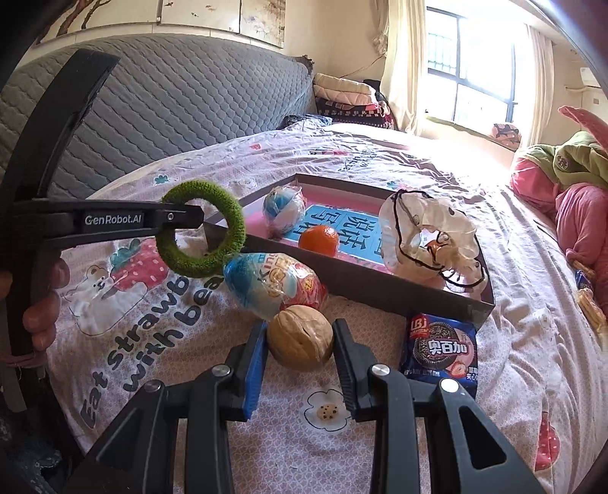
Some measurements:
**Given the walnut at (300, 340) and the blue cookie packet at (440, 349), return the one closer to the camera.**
the walnut

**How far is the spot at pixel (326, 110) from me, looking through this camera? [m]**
1.631 meters

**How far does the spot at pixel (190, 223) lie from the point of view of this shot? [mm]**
166 millimeters

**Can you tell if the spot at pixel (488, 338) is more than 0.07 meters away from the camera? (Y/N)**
Y

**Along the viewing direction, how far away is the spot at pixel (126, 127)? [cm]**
47.3 centimeters

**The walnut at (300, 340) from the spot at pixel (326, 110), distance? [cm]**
204.2 centimeters

